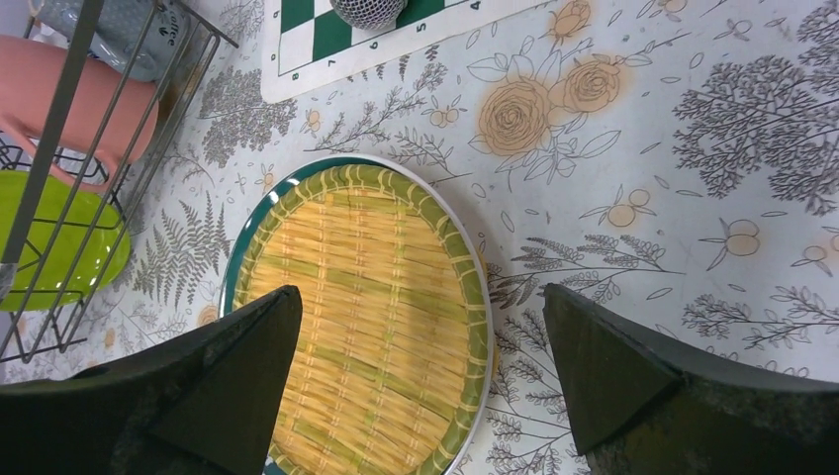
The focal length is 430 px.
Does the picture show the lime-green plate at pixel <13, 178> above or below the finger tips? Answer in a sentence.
In the picture, the lime-green plate at pixel <13, 178> is above the finger tips.

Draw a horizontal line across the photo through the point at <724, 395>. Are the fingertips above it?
Yes.

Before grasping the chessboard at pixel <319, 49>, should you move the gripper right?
No

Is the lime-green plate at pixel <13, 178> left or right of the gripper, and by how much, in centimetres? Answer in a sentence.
The lateral move that lines the hand up with the lime-green plate at pixel <13, 178> is 32.6 centimetres left.

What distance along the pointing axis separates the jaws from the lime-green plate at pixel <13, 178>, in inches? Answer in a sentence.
The approach depth from the fingertips to the lime-green plate at pixel <13, 178> is about 6.8 inches.

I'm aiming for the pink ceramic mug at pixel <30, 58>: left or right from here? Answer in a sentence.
To line up with the pink ceramic mug at pixel <30, 58>, the gripper must shift left.

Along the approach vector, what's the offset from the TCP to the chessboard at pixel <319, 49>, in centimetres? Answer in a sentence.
The fingertips would draw even with the chessboard at pixel <319, 49> after a forward move of 22.8 centimetres.

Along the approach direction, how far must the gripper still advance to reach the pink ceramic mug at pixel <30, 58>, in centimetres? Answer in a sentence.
Only counting the approach direction, the pink ceramic mug at pixel <30, 58> is forward of the fingertip plane by 22.3 centimetres.

